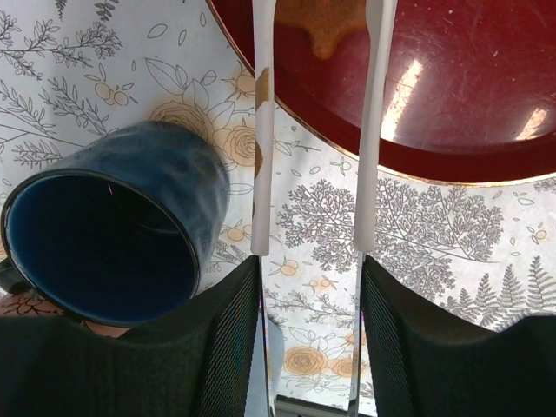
Query: Would you say the brown star biscuit is less than 6 centimetres from the gripper's fingertips? Yes or no?
Result: no
